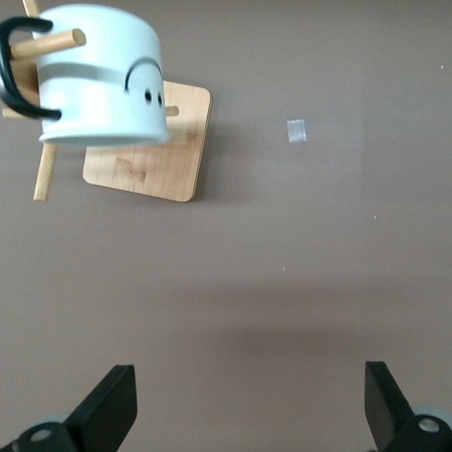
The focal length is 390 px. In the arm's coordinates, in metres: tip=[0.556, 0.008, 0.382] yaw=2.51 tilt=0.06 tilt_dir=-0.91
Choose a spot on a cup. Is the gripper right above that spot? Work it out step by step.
Cup: at (100, 87)
Where the gripper would land: (286, 249)
Offset right in the picture ≈ -0.117 m
Offset up in the picture ≈ 0.153 m
Picture right, in the arm's axes = (cos(yaw), sin(yaw)) = (cos(2.51), sin(2.51)) = (-0.807, 0.590)
Picture up, in the arm's axes = (-sin(yaw), cos(yaw)) = (-0.590, -0.807)
Move = offset right · picture right + offset up · picture up = -0.117 · (-0.807, 0.590) + 0.153 · (-0.590, -0.807) = (0.004, -0.193) m
Goal = tip + move = (0.556, 0.008) + (0.004, -0.193) = (0.560, -0.185) m
Distance to move = √(0.004² + (-0.193)²) = 0.193 m
Lined up (within 0.02 m)? 0.193 ≥ 0.02, so no
